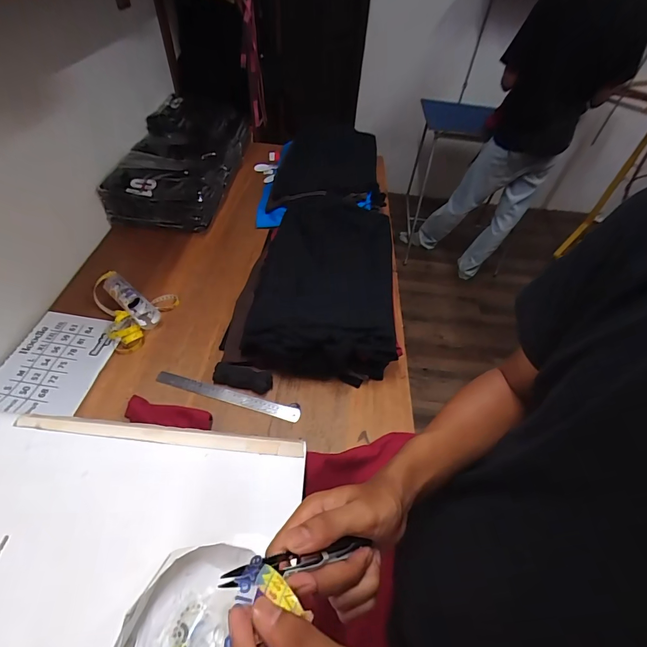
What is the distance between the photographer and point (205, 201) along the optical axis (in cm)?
105.5

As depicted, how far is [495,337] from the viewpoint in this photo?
2062 mm

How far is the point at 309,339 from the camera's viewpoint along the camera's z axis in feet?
2.442

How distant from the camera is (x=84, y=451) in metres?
0.513

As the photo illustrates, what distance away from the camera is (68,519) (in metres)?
0.462

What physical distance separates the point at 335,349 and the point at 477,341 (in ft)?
5.062

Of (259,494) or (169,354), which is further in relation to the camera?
(169,354)

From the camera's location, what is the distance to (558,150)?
1.769 meters

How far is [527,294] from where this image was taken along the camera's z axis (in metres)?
0.387

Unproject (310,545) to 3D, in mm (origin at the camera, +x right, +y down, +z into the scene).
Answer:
(-9, 152, 246)

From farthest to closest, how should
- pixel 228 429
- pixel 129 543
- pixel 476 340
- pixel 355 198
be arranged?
pixel 476 340 → pixel 355 198 → pixel 228 429 → pixel 129 543

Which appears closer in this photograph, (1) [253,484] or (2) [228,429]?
(1) [253,484]

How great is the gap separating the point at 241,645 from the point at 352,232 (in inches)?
37.10

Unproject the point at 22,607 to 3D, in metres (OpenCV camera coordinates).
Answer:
(-0.341, 0.323, 0.408)

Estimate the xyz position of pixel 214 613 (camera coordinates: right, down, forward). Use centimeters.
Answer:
(-12.4, 32.9, 40.8)

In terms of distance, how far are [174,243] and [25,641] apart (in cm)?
96.5

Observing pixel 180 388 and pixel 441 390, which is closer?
pixel 180 388

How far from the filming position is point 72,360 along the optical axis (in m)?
0.804

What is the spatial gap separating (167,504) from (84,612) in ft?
0.428

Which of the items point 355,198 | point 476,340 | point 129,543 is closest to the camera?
point 129,543

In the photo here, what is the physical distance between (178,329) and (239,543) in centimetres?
55.7

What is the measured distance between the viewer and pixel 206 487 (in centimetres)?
51.1

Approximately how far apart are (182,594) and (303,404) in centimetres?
40.6
